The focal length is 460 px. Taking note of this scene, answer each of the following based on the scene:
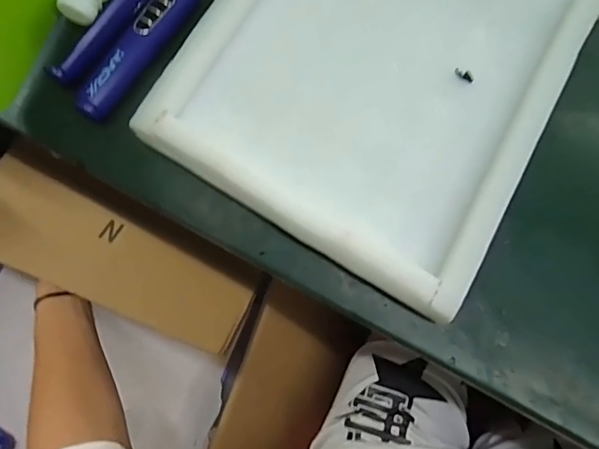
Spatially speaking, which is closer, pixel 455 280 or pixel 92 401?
pixel 455 280

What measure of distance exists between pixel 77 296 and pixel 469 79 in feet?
1.53

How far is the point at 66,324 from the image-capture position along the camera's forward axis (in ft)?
1.61

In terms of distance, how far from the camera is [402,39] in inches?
15.13

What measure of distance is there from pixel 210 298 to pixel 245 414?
151 mm

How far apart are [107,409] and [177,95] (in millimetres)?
293

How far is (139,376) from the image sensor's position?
63.5cm

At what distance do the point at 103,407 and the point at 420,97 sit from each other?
396mm

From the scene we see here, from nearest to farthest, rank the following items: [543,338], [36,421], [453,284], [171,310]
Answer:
1. [453,284]
2. [543,338]
3. [36,421]
4. [171,310]

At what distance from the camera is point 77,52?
1.210 feet

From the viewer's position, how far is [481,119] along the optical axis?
0.37 metres

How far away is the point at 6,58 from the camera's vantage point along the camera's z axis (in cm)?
45.9

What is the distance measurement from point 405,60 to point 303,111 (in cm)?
10.0

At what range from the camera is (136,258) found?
0.58 meters

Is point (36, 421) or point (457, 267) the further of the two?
point (36, 421)

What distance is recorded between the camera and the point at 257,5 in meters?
0.38

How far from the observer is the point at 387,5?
383 millimetres

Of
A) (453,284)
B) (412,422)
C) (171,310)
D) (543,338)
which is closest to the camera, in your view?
(453,284)

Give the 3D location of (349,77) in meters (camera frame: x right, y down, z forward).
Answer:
(0.044, -0.131, 0.387)

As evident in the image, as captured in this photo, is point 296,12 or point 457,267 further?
point 296,12

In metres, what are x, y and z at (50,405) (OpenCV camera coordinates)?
(-0.222, 0.156, 0.425)

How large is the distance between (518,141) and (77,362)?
0.45 m

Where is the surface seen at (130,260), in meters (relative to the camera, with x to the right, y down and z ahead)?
(-0.211, 0.041, 0.575)
